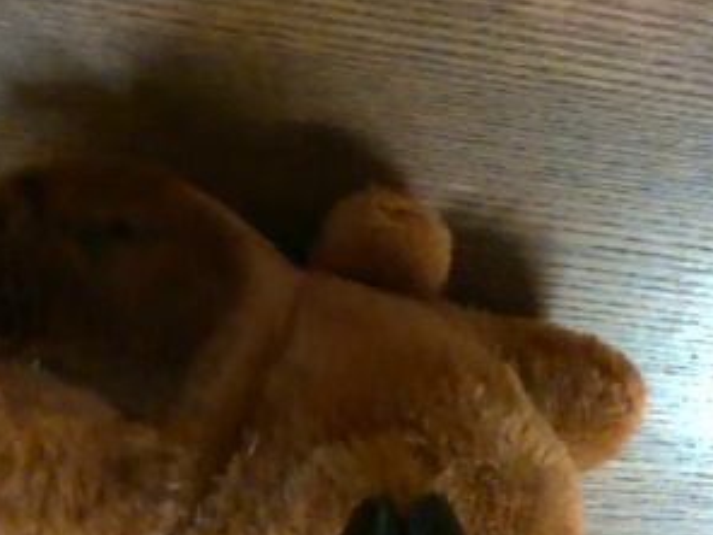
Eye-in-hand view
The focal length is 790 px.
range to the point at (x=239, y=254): 11.5 centimetres.
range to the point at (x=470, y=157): 13.7 centimetres.
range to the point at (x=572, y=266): 14.7 centimetres.
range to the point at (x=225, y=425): 10.5 centimetres.
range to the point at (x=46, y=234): 10.8 centimetres.
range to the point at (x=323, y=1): 12.6 centimetres.
